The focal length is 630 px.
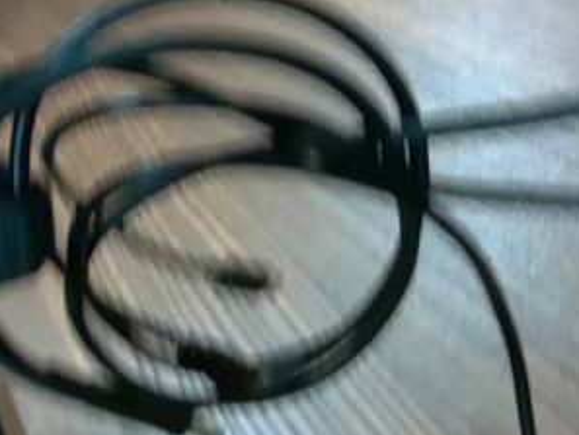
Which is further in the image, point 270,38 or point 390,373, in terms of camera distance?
point 270,38

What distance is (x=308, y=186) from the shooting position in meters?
0.33

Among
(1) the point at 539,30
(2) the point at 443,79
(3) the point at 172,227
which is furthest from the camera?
(3) the point at 172,227

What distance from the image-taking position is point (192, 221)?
0.37 metres

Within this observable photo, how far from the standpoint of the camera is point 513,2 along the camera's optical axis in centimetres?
29.4

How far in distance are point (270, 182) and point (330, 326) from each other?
0.09m

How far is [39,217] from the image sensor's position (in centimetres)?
10.6

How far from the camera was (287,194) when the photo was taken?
0.33 metres

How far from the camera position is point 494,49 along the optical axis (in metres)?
0.29

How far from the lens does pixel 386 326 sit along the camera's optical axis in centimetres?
27.4

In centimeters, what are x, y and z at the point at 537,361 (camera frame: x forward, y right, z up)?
(23.5, 9.0, -5.3)

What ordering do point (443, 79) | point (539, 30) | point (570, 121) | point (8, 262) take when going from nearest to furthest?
point (8, 262)
point (570, 121)
point (539, 30)
point (443, 79)

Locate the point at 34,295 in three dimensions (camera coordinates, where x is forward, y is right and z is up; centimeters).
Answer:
(44.4, -18.6, -5.7)

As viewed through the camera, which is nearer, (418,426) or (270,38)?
(418,426)

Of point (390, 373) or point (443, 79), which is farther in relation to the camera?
point (443, 79)

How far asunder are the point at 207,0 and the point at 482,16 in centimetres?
20.6

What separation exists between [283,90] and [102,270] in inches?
6.49

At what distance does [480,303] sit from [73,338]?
0.27 m

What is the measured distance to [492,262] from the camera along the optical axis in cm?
25.7

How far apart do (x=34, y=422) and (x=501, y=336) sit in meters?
0.30

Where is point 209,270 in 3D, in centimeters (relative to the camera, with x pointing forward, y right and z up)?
(34.8, -4.5, -2.9)

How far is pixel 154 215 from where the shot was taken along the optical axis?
1.290 ft

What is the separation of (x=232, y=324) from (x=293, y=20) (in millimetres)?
181
